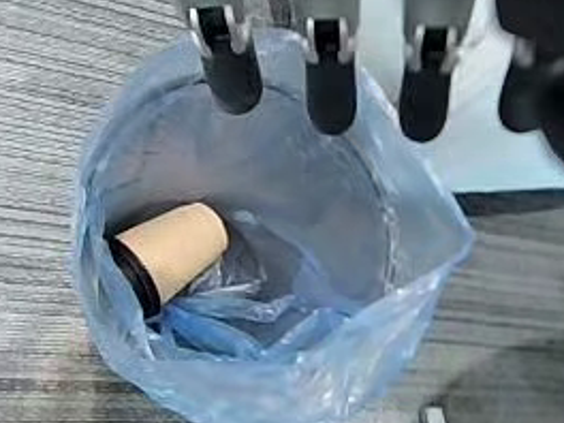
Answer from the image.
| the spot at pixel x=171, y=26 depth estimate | 71 centimeters |
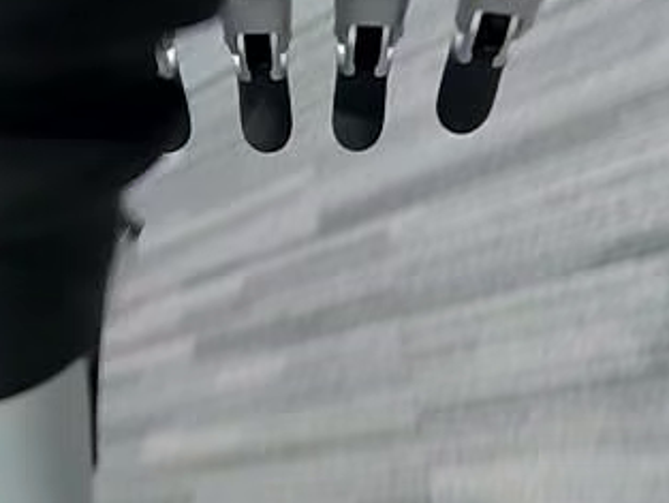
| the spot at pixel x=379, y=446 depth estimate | 69 centimeters |
